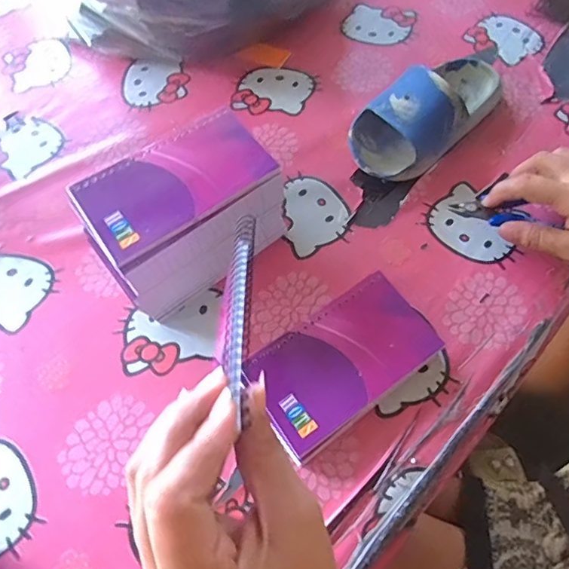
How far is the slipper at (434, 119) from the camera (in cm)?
47.6
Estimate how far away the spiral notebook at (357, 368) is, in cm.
37.6
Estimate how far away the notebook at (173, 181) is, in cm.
36.5
